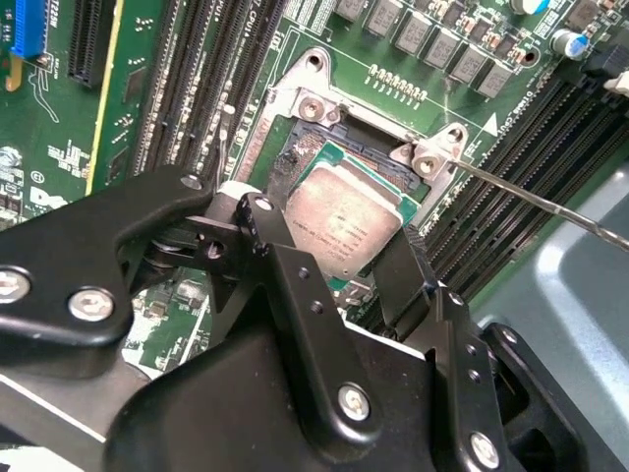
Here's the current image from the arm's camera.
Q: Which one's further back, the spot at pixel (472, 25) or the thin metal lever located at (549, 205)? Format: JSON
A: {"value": "spot at pixel (472, 25)"}
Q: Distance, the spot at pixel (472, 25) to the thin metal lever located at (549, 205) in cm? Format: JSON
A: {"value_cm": 6.2}
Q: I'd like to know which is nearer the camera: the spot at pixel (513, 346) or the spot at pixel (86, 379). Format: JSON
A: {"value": "spot at pixel (86, 379)"}
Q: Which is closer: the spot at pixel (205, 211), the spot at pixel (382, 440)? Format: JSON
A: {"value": "spot at pixel (382, 440)"}
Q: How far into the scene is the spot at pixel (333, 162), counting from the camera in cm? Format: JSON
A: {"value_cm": 13.6}
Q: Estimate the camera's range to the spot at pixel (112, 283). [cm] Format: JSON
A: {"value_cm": 6.8}
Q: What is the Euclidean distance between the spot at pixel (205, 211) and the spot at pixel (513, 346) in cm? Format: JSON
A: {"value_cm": 9.6}
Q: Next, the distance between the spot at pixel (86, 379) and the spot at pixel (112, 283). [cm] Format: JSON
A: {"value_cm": 1.6}
